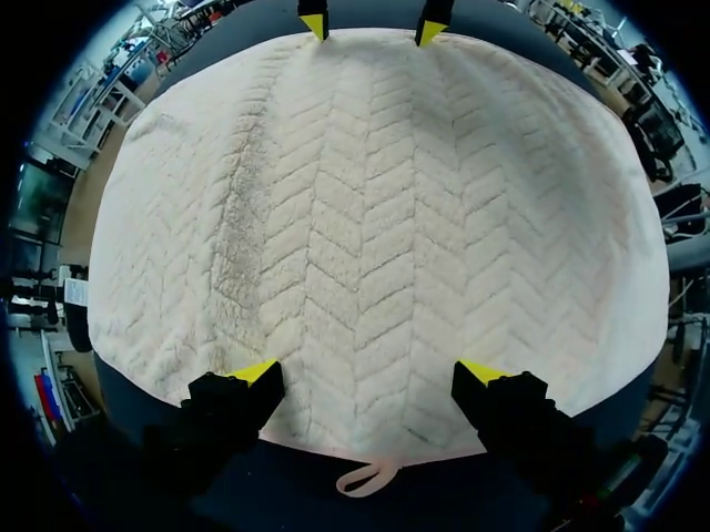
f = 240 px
Prompt: Judging from the image, how far is the spot at (x=241, y=256) from the towel at pixel (x=377, y=222)? A rough figure will do.
Response: 0.07 m

Prompt: What's the depth to the towel at pixel (x=377, y=222)? A rough figure will do.
Response: 0.11 m

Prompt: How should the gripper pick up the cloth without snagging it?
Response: Pinch it gently near an edge or corner and lift it slowly.

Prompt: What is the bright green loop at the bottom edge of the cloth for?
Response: The loop is pale pink, not green; it's probably for hanging.

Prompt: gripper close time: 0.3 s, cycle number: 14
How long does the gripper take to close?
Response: The gripper takes 0.3 s to close.

Prompt: Distance of the spot at (x=474, y=115) from the lens? A rough figure will do.
Response: 0.11 m

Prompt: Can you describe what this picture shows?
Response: A pale, fluffy towel with a zigzag texture lies spread on a dark surface, with black and yellow gripper tips around it and a cluttered room in the background.

